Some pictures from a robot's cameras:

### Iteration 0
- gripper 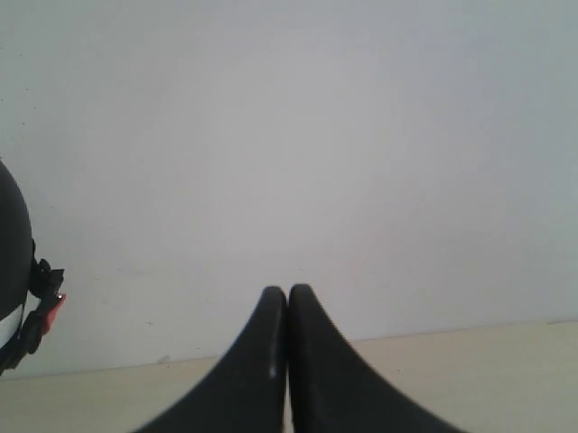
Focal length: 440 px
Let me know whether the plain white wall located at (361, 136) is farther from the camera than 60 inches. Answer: no
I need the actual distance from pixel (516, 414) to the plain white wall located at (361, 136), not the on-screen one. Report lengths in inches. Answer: 15.1
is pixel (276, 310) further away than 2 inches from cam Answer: yes

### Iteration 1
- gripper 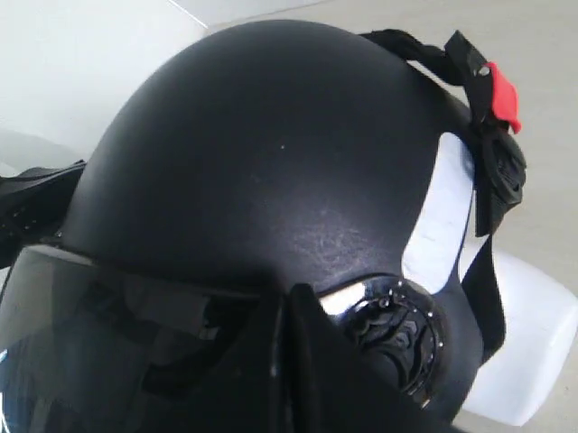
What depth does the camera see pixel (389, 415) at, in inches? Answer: 2.5
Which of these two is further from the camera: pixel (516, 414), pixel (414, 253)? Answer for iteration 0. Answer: pixel (414, 253)
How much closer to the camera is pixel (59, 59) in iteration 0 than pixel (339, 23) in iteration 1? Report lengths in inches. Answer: 5.5
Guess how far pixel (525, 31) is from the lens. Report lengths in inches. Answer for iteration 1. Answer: 20.4
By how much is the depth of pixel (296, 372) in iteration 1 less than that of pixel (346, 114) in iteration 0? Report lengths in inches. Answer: 21.3
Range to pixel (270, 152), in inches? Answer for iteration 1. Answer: 5.2
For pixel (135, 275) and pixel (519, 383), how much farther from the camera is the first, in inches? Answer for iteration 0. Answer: 5.5
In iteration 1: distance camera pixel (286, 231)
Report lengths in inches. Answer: 5.0
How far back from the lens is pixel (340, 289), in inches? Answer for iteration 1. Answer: 4.9
